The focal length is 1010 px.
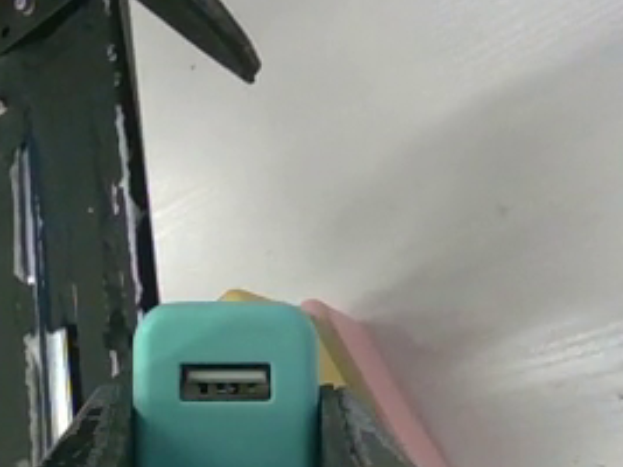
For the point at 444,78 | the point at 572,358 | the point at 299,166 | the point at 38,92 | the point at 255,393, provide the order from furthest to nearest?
the point at 38,92, the point at 299,166, the point at 444,78, the point at 572,358, the point at 255,393

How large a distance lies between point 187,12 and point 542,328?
14.7 centimetres

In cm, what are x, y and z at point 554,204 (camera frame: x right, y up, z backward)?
(7.3, 0.9, -31.5)

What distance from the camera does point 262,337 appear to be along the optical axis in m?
0.137

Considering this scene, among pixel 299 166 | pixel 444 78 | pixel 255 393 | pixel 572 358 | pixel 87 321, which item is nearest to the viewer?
pixel 255 393

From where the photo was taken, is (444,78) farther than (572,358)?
Yes

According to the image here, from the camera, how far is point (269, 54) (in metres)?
0.405

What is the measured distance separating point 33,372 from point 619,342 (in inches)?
10.16

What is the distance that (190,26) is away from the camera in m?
0.233

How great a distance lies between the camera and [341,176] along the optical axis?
368 millimetres

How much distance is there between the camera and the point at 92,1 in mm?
482

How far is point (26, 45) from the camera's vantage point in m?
0.502

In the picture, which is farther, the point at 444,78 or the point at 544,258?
the point at 444,78

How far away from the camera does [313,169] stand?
0.376 meters

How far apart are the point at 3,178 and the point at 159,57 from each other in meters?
0.108

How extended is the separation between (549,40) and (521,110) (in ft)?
0.078

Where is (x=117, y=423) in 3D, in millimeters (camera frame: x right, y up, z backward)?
(-24, -23, -121)

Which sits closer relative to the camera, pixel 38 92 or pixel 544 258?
pixel 544 258

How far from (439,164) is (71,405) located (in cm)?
19.1

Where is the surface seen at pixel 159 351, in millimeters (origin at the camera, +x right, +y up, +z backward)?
(-21, -16, -135)

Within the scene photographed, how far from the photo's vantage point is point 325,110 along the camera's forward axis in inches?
14.99

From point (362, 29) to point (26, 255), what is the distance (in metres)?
0.193

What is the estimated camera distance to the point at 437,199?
0.340 metres
